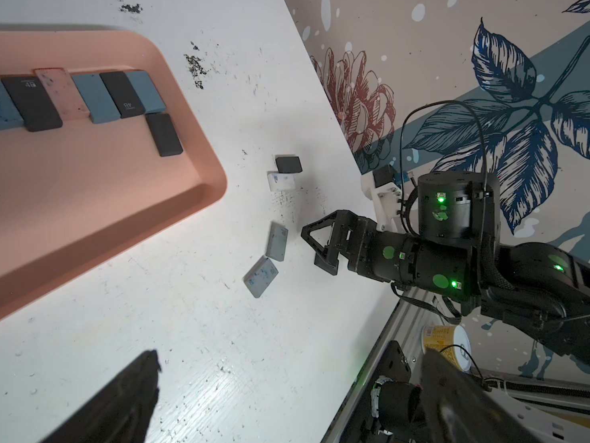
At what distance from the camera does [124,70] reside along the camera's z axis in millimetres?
291

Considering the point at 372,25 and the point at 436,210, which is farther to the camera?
the point at 372,25

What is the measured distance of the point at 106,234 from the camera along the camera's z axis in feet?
0.82

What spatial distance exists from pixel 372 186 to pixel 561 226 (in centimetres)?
33.9

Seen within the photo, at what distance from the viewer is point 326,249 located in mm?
343

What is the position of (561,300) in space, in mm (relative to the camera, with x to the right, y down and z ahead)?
(214, 59, 225)

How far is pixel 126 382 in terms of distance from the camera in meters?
0.08

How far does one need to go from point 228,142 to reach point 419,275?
11.25 inches

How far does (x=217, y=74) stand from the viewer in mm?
380

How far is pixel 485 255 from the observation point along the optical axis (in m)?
0.25

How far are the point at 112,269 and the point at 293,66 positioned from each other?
0.44m

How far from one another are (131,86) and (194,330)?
254 mm

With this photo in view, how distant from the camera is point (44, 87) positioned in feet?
0.76

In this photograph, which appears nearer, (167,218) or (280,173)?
(167,218)

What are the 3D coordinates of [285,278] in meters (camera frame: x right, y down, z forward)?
(-0.014, 0.074, 0.383)

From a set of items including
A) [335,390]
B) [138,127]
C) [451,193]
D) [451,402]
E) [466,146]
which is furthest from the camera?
[466,146]

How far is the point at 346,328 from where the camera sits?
442 millimetres

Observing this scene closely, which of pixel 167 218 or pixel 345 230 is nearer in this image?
pixel 167 218

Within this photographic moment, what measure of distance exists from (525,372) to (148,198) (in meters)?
0.80

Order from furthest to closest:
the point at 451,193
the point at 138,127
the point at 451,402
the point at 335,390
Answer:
the point at 335,390 > the point at 138,127 > the point at 451,193 > the point at 451,402

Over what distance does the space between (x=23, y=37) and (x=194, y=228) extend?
0.685 ft

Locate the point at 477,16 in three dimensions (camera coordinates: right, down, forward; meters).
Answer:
(0.280, -0.296, 0.408)

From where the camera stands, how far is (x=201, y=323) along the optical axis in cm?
29.1
